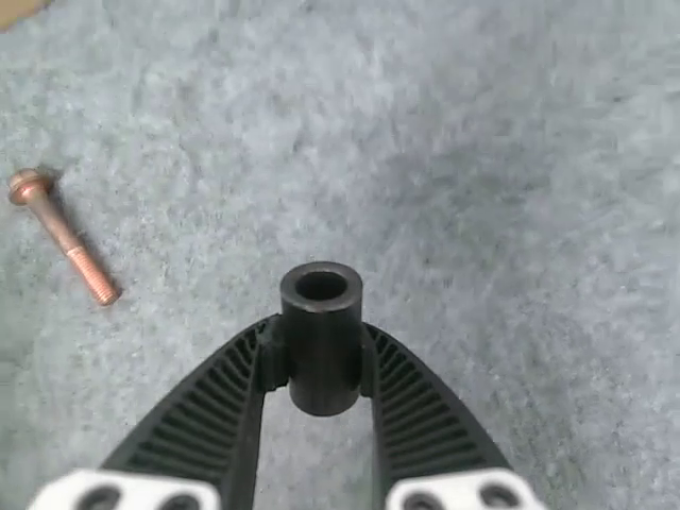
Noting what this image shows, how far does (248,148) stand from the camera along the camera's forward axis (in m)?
0.231

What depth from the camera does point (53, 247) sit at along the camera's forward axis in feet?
0.774

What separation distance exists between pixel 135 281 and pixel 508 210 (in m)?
0.178

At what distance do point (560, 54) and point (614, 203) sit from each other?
0.073 m

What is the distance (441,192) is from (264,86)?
100 millimetres

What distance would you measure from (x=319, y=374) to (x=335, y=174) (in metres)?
0.127

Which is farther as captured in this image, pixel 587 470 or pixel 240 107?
pixel 240 107

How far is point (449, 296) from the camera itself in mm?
217

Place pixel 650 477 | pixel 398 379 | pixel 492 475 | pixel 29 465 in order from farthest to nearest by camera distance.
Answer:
1. pixel 29 465
2. pixel 650 477
3. pixel 398 379
4. pixel 492 475

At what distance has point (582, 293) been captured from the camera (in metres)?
0.212

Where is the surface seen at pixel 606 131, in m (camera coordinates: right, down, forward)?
(0.115, -0.056, 0.217)

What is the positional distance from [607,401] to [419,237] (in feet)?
0.351

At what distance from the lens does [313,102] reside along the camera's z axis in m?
0.230

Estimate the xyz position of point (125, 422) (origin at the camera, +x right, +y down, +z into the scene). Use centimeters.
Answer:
(-10.5, 7.8, 22.5)

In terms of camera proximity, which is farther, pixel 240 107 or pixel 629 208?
pixel 240 107

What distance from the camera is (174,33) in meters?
0.239

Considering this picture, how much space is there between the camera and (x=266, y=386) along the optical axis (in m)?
0.115

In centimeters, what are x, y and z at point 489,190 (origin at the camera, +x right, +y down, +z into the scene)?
(6.4, -3.0, 21.9)

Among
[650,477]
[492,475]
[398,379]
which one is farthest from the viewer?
[650,477]

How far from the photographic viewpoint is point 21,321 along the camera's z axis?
0.235 m

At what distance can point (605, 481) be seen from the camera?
0.204m

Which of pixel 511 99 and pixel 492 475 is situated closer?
pixel 492 475

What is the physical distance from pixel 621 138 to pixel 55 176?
0.269 m
